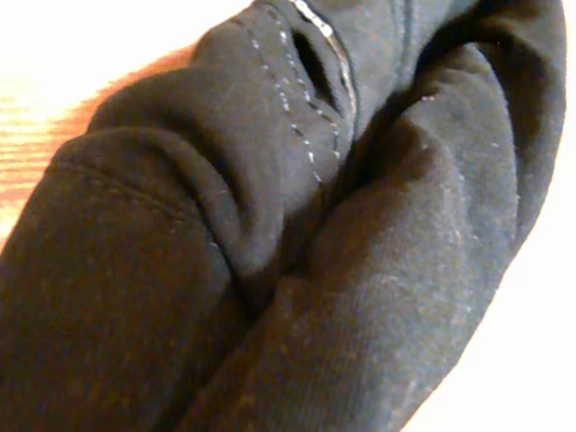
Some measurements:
In this photo, does the surface at (x=5, y=83) lie less than 9 inches from the point the shot was taken from? (yes/no)
yes

Is the surface at (x=75, y=72) out past 9.8 inches from the camera? (yes/no)
no

Determine whether the surface at (x=13, y=118) is positioned at a distance of less than 10 inches from the camera. (yes/no)
yes

Camera distance of the surface at (x=81, y=131)? Round it.
The depth is 7 inches.

How far is the surface at (x=467, y=400) from me, looking through this camera? Round it.
Its depth is about 15 inches.

distance camera the surface at (x=45, y=55)
Round it.
7 inches.

